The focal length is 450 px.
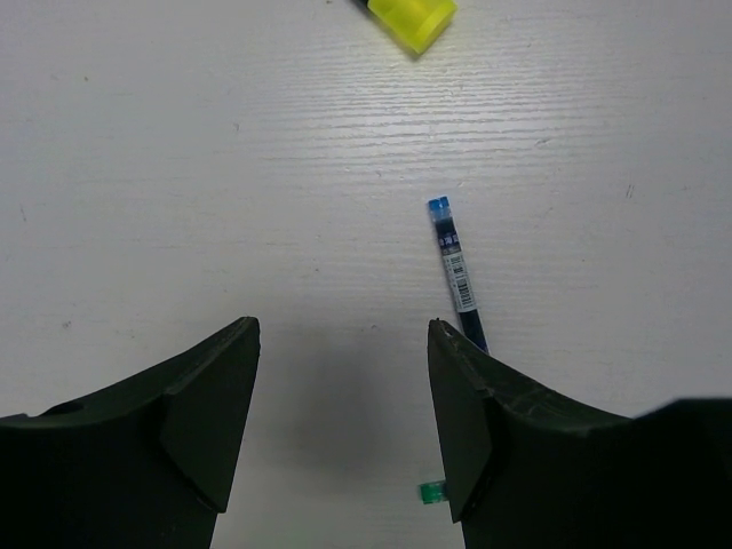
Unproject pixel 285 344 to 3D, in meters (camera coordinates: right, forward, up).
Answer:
(-0.038, 0.240, -0.035)

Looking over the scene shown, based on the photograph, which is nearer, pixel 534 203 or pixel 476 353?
pixel 476 353

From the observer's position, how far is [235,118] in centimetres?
22.6

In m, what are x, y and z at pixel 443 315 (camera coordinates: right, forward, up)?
(0.044, 0.232, -0.019)

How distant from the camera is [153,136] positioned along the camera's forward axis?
0.755 ft

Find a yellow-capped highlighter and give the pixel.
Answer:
(415,16)

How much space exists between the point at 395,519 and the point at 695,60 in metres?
0.277

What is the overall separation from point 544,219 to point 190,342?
0.196 metres

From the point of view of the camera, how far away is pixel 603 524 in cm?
4.9

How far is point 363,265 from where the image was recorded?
231mm

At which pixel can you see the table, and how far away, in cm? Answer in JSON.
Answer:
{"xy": [172, 172], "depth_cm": 23.2}

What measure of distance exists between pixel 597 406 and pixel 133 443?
234 millimetres

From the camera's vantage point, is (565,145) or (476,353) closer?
(476,353)

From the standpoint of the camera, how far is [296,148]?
8.89 inches

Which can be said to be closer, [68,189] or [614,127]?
[614,127]

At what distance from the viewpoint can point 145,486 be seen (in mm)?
72

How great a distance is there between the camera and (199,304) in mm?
241

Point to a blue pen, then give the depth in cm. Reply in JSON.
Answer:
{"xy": [458, 268], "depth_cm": 22.0}

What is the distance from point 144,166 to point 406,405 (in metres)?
0.187

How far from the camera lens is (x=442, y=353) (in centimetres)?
12.2
